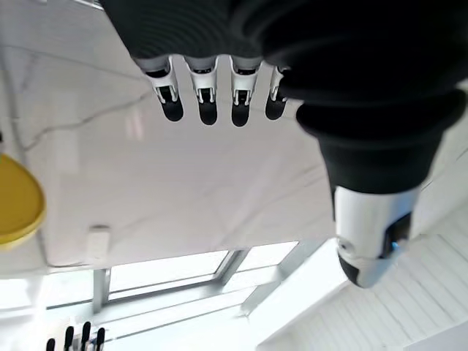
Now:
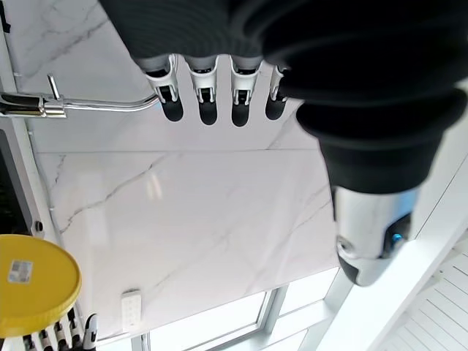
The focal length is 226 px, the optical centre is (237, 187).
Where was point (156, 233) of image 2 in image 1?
[134, 174]
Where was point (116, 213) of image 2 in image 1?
[92, 142]
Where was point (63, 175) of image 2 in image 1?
[33, 82]
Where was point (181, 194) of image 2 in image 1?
[169, 139]
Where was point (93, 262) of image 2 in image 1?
[59, 189]
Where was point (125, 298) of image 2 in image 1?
[93, 233]
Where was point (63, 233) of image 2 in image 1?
[27, 151]
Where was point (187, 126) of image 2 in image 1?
hidden
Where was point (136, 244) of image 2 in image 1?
[110, 181]
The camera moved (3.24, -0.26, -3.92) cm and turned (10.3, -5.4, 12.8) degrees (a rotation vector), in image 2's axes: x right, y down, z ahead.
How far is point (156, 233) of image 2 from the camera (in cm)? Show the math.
Same point in image 1: (134, 174)
Lens distortion: small
Corrected for the turn = (134, 174) rotated by (-10.3, 5.4, -12.8) degrees = (162, 235)
Shift in x = 162 - 156 = 6 px, too small to triangulate
Estimated depth ~ 74.7 cm
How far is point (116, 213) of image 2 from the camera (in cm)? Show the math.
Same point in image 1: (92, 142)
Lens distortion: small
Corrected for the turn = (92, 142) rotated by (-10.3, 5.4, -12.8) degrees = (120, 213)
Shift in x = 120 - 116 = 4 px, too small to triangulate
Estimated depth ~ 65.9 cm
